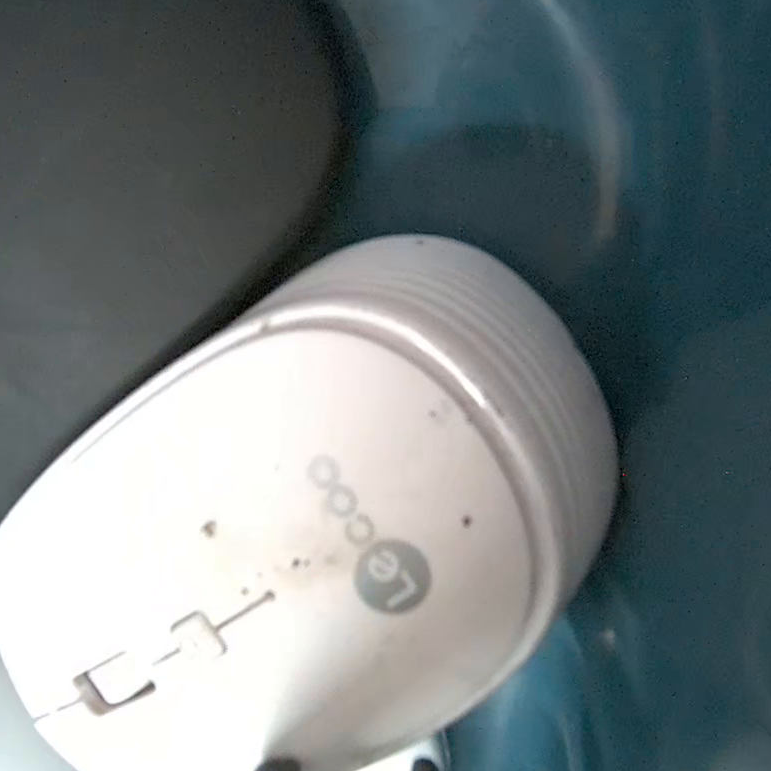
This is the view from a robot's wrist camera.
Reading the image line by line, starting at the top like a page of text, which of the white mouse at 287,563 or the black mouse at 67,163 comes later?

the white mouse

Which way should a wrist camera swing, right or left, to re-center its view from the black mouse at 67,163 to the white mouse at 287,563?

right

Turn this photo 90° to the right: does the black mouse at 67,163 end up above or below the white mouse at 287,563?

above

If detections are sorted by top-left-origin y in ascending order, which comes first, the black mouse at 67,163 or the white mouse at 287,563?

the black mouse

